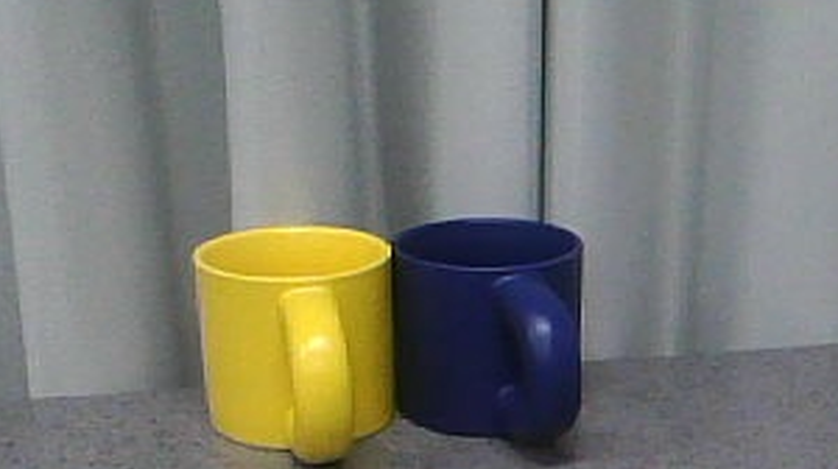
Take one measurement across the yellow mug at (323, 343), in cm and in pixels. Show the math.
True size ≈ 8.5 cm
Opposite edges: (202, 347), (392, 341)
Size in pixels = sqrt((392 - 202)^2 + (347 - 341)^2) = 190 px
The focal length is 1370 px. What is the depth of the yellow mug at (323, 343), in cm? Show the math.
Distance = focal length * true size / size in pixels = 1370 * 8.5 / 190 = 61.3 cm
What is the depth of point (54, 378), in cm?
67.4
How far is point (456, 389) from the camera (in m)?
0.620
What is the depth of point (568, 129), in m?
0.662
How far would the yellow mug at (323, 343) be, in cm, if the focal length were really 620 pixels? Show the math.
Distance = focal length * true size / size in pixels = 620 * 8.5 / 190 = 27.7 cm
